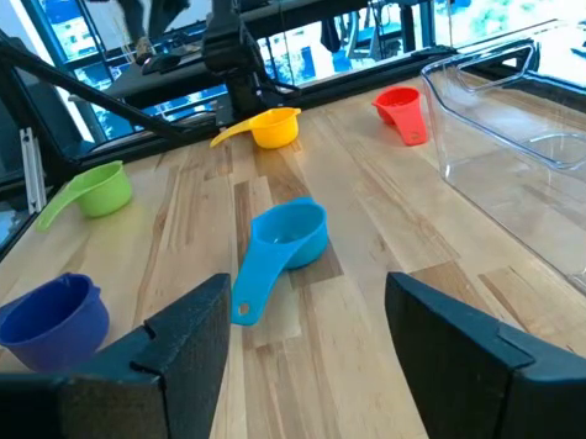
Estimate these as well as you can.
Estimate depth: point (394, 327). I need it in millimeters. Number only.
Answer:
102
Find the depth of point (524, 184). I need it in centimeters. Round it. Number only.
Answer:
37
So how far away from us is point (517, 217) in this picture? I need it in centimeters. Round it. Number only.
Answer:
34
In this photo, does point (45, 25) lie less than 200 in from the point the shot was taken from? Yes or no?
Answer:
yes
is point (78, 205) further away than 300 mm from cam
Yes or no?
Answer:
yes
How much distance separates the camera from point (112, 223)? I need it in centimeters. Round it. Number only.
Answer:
51
